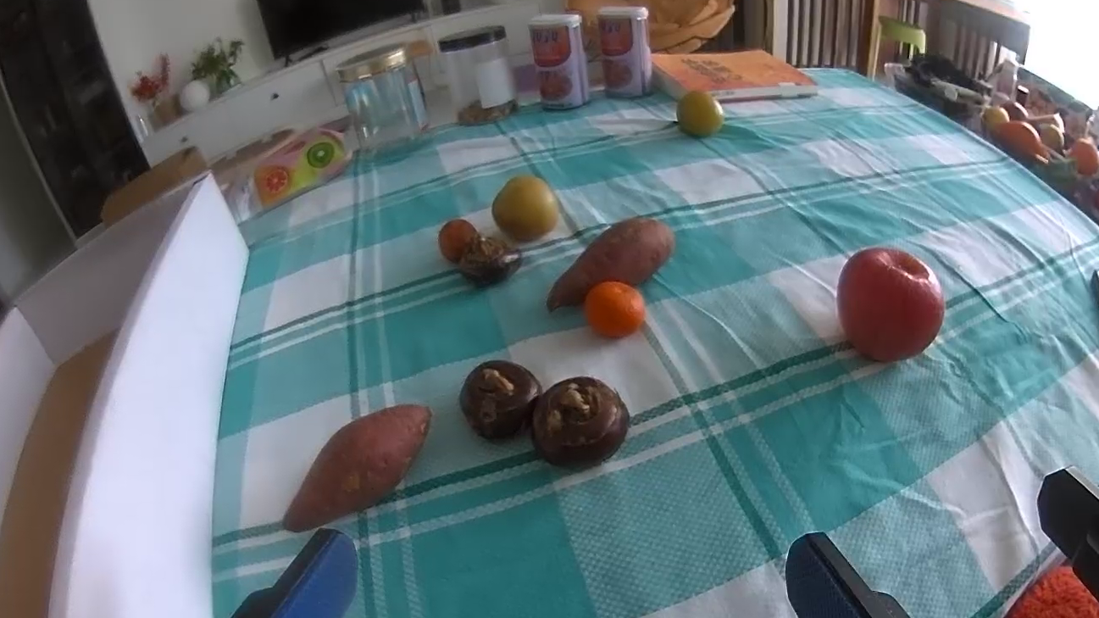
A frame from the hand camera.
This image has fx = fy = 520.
### Give me the range from the camera to the green fruit seen at <524, 208>.
Approximately 14.3 inches.

### Estimate the green fruit seen at <524, 208>'s real width, not how big it looks in the image.
Roughly 1.9 inches.

### Where along the depth axis is the book seen at <741, 75>, counting from the camera?
It's 22.9 inches away.

### Depth estimate for the red apple seen at <892, 304>, please.
About 9.4 inches.

